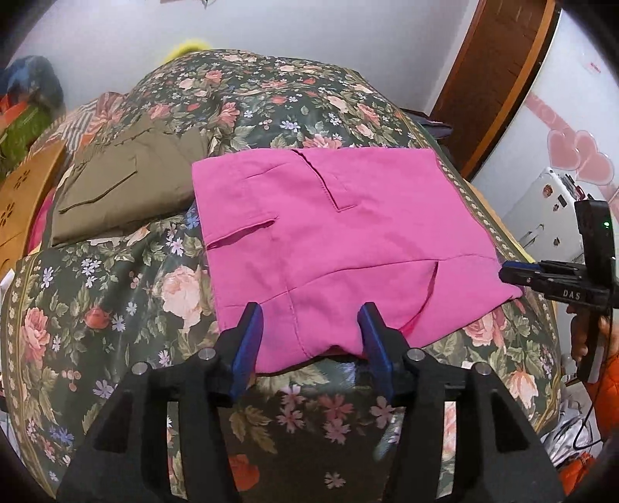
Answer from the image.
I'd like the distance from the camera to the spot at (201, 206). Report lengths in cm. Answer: approximately 16.4 cm
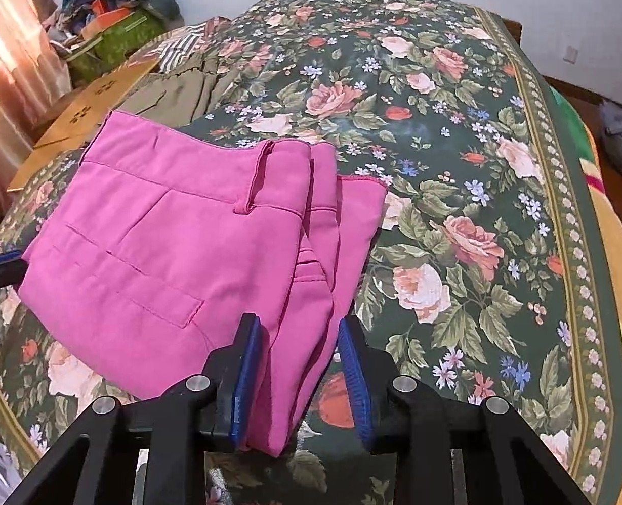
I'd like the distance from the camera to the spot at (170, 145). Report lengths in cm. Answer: approximately 17.0 cm
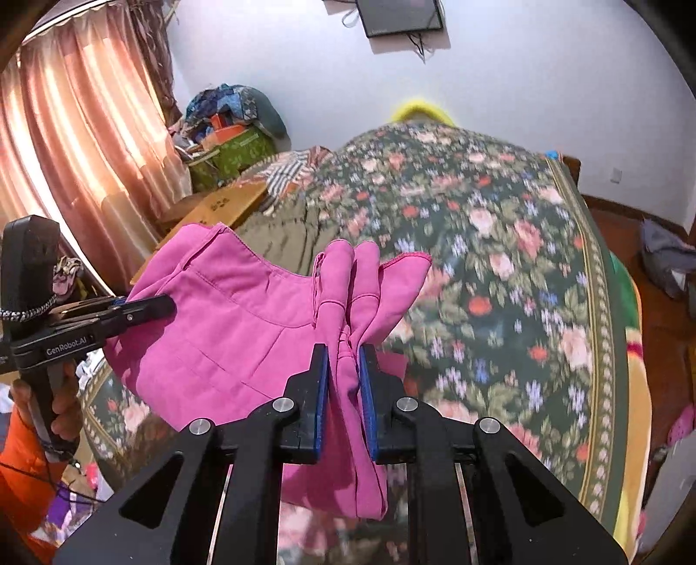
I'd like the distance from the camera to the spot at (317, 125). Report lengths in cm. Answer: approximately 146.6 cm
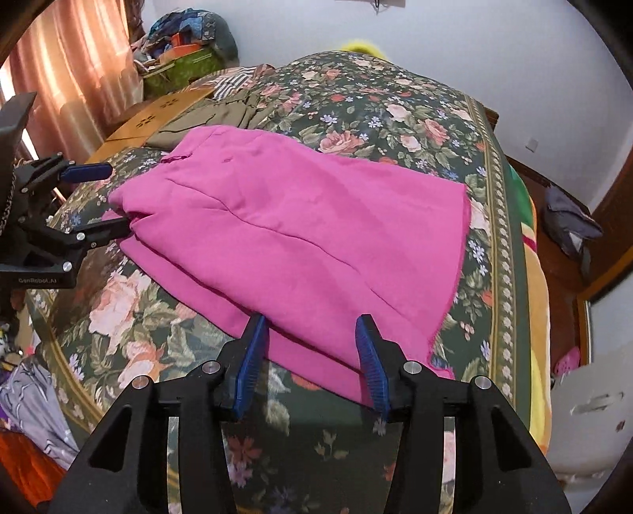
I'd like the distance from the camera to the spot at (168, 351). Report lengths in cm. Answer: approximately 10.8 cm
